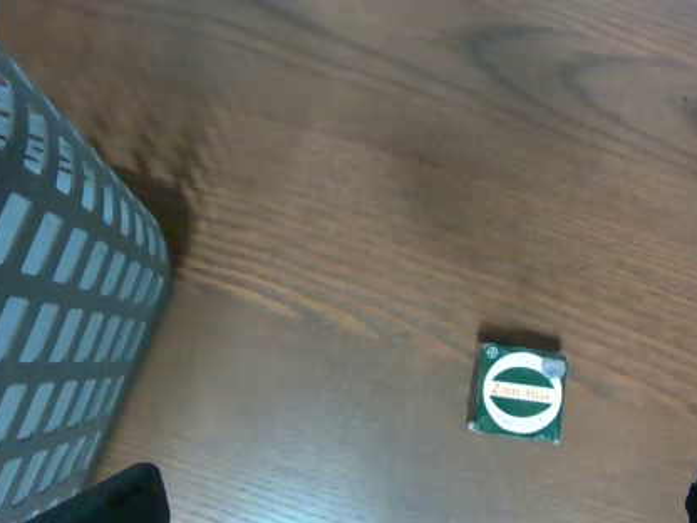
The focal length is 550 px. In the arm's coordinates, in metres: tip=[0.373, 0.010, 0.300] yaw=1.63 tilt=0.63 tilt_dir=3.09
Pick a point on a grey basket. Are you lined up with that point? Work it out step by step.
Grey basket: pixel (25, 260)
Spot straight below the gripper: (383, 419)
Offset right in the image ≈ -0.141 m
Offset up in the image ≈ 0.066 m
Image right, in the arm's axes = (cos(yaw), sin(yaw)) = (cos(1.63), sin(1.63)) = (-0.059, 0.998)
Image up, in the arm's axes = (-sin(yaw), cos(yaw)) = (-0.998, -0.059)
Move = offset right × image right + offset up × image up = -0.141 × (-0.059, 0.998) + 0.066 × (-0.998, -0.059) = (-0.058, -0.145) m
Goal = tip + move = (0.373, 0.010) + (-0.058, -0.145) = (0.315, -0.135) m
Length of the move = √((-0.058)² + (-0.145)²) = 0.156 m
Lined up (within 0.02 m)? 0.156 ≥ 0.02, so no
